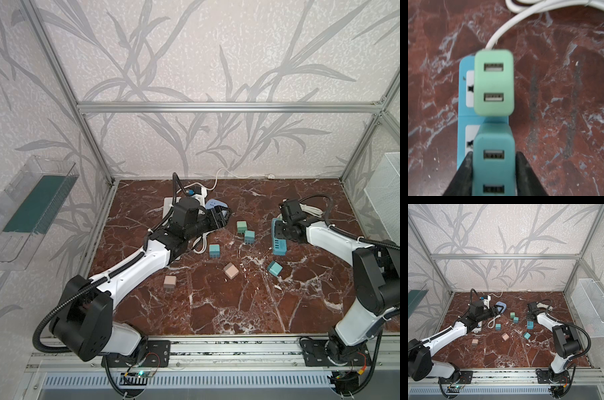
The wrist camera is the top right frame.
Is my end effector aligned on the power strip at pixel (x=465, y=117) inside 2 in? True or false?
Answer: true
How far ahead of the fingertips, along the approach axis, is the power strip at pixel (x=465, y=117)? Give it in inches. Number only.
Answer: 1.2
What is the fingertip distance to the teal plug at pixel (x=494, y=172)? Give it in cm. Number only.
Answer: 1.8
